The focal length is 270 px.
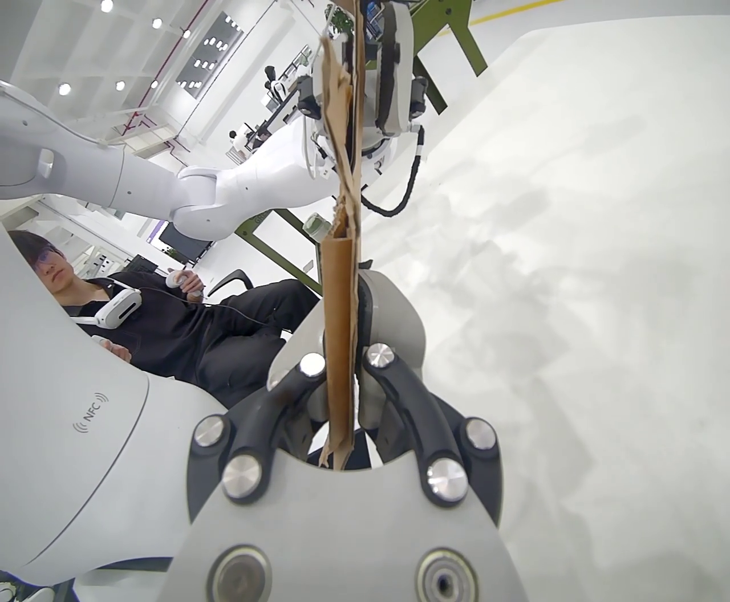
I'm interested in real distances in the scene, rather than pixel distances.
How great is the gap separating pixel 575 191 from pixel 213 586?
368 millimetres

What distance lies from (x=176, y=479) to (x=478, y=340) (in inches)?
12.70

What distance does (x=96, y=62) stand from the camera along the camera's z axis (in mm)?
4074

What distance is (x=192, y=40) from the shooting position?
501.7 cm

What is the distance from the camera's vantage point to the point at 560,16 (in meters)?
1.619

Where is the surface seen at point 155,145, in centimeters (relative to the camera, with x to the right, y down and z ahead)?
(-399.7, -308.1, 550.8)

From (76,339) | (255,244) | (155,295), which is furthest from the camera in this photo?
(155,295)

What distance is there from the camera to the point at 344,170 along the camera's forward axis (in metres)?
0.086

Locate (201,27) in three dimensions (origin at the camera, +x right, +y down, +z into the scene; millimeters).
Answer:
(-2844, -5162, 4909)

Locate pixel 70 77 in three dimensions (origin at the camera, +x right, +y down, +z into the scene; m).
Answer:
(-4.339, -3.400, 3.837)

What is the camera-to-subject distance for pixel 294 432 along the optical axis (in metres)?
0.078

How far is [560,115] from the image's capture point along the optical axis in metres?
0.323

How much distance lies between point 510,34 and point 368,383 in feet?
10.365

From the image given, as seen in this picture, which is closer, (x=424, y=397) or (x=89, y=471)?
(x=424, y=397)

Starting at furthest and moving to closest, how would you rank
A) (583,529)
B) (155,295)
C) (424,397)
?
(155,295) > (583,529) > (424,397)

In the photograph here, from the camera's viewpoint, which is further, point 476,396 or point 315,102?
point 476,396

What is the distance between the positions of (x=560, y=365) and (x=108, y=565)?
1.362 ft

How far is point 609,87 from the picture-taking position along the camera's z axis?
284mm

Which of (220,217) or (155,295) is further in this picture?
(155,295)

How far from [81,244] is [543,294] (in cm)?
608.4

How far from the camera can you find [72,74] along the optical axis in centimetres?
382.8

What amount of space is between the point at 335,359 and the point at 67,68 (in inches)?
257.61

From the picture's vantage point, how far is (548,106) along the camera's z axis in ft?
1.130
